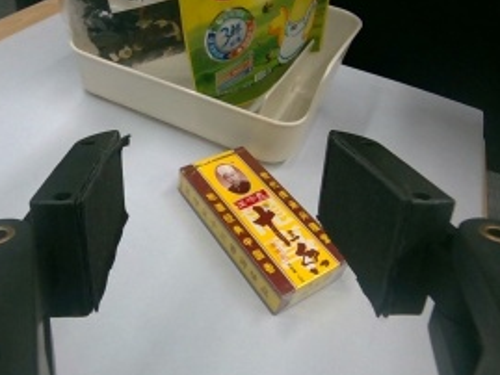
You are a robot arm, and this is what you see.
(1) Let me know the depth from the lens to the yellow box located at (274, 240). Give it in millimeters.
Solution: 259mm
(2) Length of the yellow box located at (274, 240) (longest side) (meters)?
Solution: 0.120m
